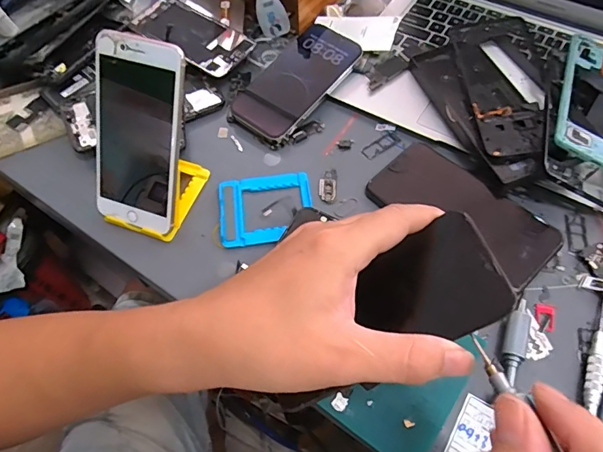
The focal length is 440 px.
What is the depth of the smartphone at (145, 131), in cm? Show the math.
Opposite edges: (139, 36), (139, 228)
Real span across the line of sight ≈ 15.7 cm
Span in pixels = 228 - 36 = 192 px
Depth = focal length * real span / span in pixels = 440 * 15.7 / 192 = 36.0 cm
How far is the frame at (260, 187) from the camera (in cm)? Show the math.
Opposite edges: (218, 205), (312, 205)
Real span across the line of sight ≈ 8.5 cm
Span in pixels = 312 - 218 = 94 px
Depth = focal length * real span / span in pixels = 440 * 8.5 / 94 = 39.8 cm
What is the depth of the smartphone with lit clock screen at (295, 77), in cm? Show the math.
Opposite edges: (342, 35), (248, 129)
Real span across the line of sight ≈ 13.9 cm
Span in pixels = sqrt((342 - 248)^2 + (129 - 35)^2) = 133 px
Depth = focal length * real span / span in pixels = 440 * 13.9 / 133 = 46.0 cm
